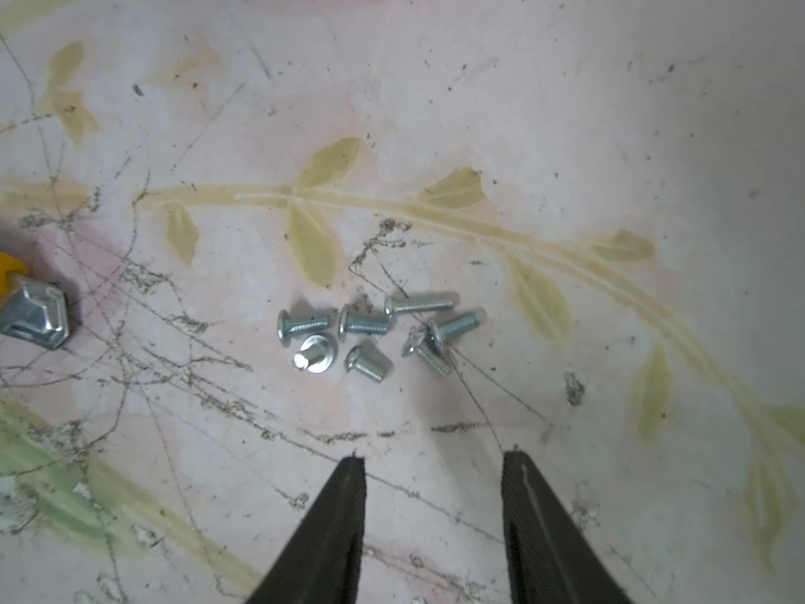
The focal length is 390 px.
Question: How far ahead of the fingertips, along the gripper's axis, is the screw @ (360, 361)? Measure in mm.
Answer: The screw @ (360, 361): 40 millimeters.

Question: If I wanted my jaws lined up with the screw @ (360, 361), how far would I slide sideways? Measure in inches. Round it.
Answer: Should be 1 inch to the left.

